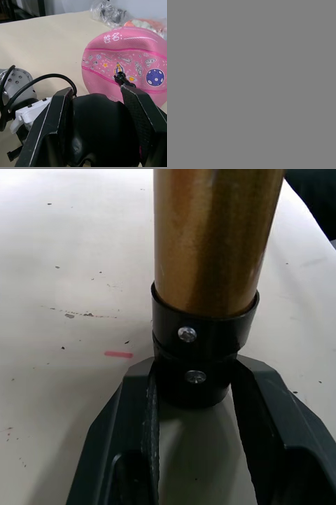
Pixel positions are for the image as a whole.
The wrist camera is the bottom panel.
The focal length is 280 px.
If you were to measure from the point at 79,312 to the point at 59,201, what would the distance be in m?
0.122

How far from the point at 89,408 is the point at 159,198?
0.234ft

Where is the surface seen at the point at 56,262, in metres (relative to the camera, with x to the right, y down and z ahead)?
(-0.062, -0.041, 0.152)

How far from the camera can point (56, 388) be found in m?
0.101

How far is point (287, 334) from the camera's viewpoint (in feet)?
0.431

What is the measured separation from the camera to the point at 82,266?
15.1 cm

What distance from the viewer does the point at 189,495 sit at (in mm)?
81

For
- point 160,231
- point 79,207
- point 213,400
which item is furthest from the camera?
point 79,207

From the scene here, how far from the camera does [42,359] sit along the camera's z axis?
4.29 inches

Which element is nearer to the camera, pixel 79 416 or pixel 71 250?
pixel 79 416

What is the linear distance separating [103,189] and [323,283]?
0.179m

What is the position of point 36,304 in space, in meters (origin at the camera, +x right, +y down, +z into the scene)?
(-0.062, -0.015, 0.129)

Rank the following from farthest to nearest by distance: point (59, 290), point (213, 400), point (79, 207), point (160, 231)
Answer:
1. point (79, 207)
2. point (59, 290)
3. point (213, 400)
4. point (160, 231)

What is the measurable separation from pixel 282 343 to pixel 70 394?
0.307ft

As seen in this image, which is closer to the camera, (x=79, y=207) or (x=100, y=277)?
(x=100, y=277)

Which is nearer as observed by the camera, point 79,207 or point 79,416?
point 79,416

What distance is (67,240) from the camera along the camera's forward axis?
0.549 feet

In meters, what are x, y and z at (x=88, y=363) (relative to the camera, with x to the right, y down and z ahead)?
(-0.032, 0.011, 0.110)

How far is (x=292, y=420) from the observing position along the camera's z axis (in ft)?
0.205

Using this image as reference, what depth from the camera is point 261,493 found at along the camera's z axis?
6.9 centimetres

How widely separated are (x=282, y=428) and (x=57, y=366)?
8.3 centimetres

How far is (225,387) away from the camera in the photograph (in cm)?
9.3
